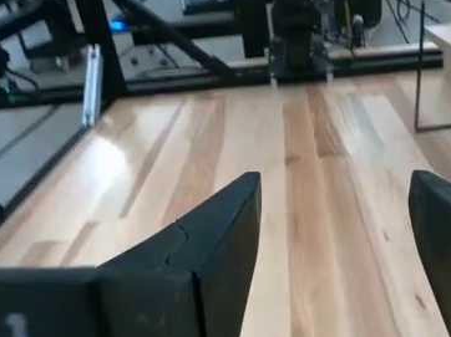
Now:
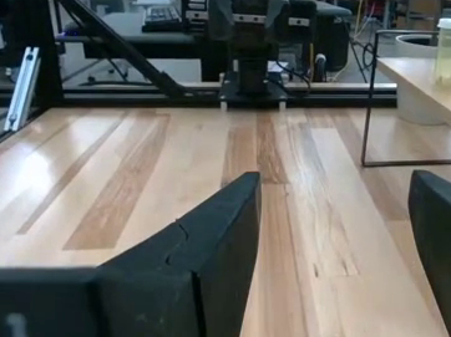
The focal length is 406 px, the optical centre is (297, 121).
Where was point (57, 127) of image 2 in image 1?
[127, 118]
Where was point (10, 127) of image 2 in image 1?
[87, 122]
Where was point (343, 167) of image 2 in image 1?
[397, 134]
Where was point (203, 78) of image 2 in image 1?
[247, 55]
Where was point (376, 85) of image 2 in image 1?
[422, 48]
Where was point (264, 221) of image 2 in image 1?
[331, 192]
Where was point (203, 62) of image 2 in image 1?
[245, 38]
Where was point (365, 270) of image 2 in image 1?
hidden
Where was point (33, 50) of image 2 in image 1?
[94, 47]
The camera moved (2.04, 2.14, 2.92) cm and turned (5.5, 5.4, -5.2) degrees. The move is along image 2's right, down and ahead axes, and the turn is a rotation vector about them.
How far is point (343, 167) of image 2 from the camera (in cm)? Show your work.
Same point in image 1: (397, 134)
Lens distortion: small
Without the rotation = (397, 134) rotated by (-5.5, -5.4, 5.2) degrees = (355, 180)
Shift in y = 180 - 167 = 13 px
Pixels from centre = 180 - 121 = 59 px
Depth = (focal length * move down - pixels from centre * move ahead) / shift = (406 * 2.14 - 59 * 2.92) / 13 = (868.84 - 172.28) / 13 = 696.56 / 13 = 53.6 cm
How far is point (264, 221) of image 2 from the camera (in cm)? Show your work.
Same point in image 1: (331, 192)
Lens distortion: small
Without the rotation = (331, 192) rotated by (-5.5, -5.4, 5.2) degrees = (285, 234)
Shift in x = 285 - 264 = 21 px
Pixels from centre = 285 - 297 = -12 px
Depth = (focal length * move right - pixels from centre * move ahead) / shift = (406 * 2.04 - (-12) * 2.92) / 21 = (828.24 - (-35.04)) / 21 = 863.28 / 21 = 41.1 cm
